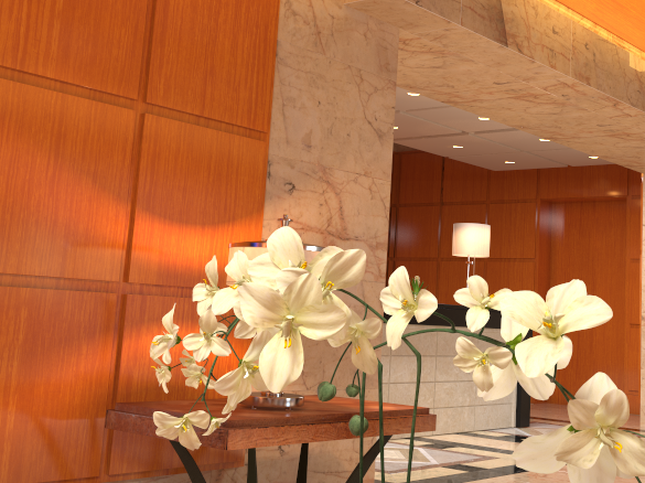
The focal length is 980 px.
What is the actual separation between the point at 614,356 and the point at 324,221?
8168mm

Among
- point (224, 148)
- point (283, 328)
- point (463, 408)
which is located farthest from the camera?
point (463, 408)

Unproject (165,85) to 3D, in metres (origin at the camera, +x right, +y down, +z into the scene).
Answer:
(-0.71, -0.71, 4.48)

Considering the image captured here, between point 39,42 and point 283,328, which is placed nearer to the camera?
point 283,328

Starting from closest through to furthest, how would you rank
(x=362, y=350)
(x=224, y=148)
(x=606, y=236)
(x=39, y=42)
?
(x=362, y=350), (x=39, y=42), (x=224, y=148), (x=606, y=236)

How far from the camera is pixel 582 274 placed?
1283 centimetres

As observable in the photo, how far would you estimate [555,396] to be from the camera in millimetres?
12951

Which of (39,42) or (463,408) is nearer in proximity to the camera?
(39,42)

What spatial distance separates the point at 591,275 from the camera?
12735mm

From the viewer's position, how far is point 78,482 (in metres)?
4.20

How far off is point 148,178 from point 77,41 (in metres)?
0.67

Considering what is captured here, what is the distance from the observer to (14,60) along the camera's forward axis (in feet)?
12.9

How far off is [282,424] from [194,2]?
203cm

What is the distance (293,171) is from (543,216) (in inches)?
333

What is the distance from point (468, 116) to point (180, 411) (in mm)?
5954

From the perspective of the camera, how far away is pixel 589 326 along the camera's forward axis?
1011mm

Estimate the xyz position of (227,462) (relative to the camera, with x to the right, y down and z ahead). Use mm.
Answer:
(-442, 1040, 4799)

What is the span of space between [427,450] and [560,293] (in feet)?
22.6

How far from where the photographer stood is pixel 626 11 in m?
8.18

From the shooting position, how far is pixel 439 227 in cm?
1406

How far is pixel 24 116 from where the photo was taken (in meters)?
3.97

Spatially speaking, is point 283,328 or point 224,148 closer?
point 283,328

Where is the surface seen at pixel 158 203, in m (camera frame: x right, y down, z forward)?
(-0.73, -0.17, 4.45)
